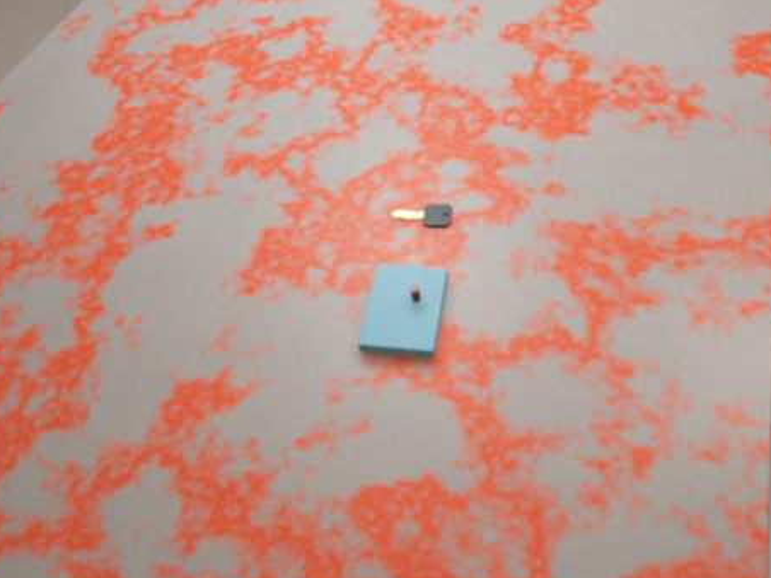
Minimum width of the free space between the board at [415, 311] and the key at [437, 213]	51 mm
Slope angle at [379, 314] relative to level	0°
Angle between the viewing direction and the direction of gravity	37°
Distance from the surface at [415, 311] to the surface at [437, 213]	107 mm
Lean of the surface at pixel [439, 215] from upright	89°
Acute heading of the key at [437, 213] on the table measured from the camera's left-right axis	9°
